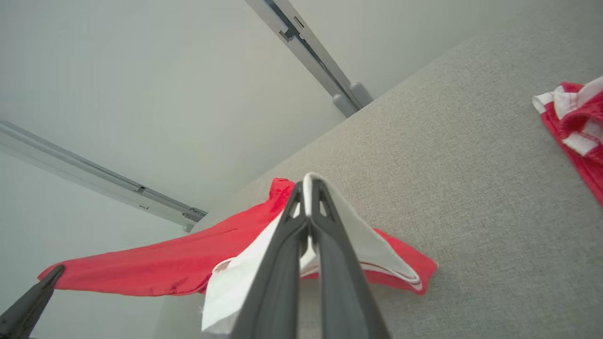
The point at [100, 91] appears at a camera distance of 30.0 inches.
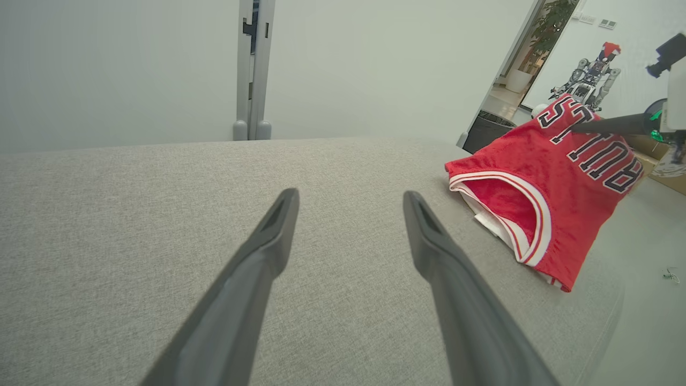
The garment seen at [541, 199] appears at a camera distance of 13.8 inches.
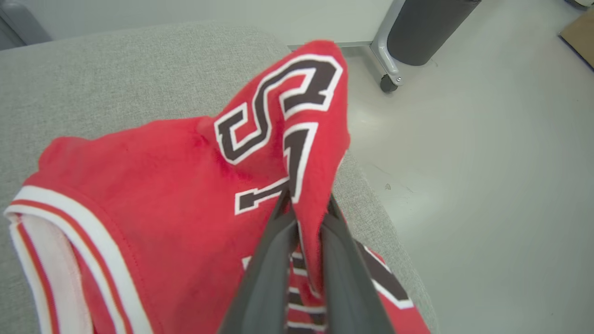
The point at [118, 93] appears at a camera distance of 8.8 inches.
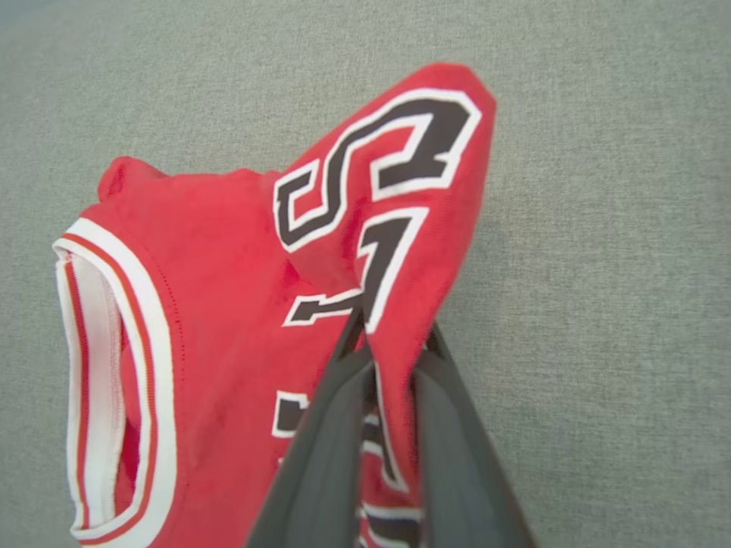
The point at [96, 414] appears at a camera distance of 6.5 inches.
